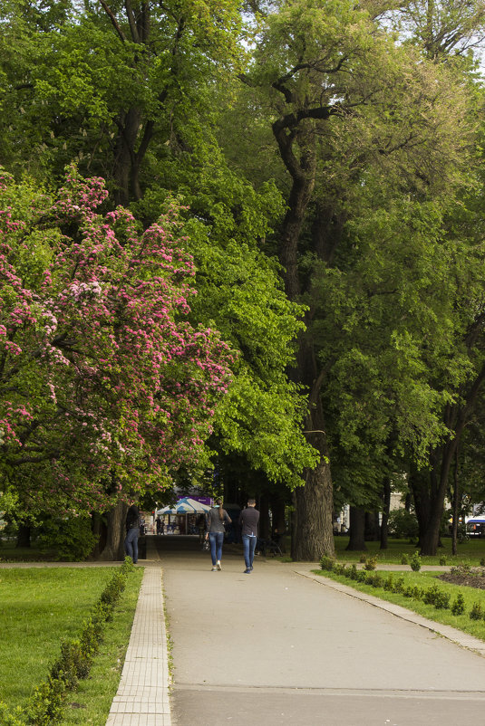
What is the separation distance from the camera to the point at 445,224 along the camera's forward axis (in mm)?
29234

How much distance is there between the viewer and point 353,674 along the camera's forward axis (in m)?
8.68

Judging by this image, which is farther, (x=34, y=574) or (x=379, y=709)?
(x=34, y=574)

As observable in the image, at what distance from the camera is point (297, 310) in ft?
82.2

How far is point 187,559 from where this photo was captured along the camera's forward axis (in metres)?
29.4

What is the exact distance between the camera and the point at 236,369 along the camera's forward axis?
23719 millimetres

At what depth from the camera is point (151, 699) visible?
6.99m

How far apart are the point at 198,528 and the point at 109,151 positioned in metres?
45.3

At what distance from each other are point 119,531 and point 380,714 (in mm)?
21760

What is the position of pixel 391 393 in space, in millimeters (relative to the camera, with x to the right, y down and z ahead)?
(4348, 888, 26266)

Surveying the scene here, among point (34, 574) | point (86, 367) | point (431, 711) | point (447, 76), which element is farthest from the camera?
point (447, 76)

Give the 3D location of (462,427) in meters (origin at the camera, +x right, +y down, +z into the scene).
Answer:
(7.80, 2.29, 31.80)

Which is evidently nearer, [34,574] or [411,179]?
[34,574]

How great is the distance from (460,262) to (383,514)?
65.2 ft

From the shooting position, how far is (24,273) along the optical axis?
36.8ft

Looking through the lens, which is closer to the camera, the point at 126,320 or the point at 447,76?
the point at 126,320

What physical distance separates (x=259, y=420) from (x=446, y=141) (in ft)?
29.7

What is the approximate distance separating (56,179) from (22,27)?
4108mm

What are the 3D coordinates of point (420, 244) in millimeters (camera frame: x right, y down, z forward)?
(5033, -3351, 25438)

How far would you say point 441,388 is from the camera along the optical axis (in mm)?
32688

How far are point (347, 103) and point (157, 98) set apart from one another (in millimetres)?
5332

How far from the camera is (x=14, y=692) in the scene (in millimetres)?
7547

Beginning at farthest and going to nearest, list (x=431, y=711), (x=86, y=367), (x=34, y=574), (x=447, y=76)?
(x=447, y=76)
(x=34, y=574)
(x=86, y=367)
(x=431, y=711)
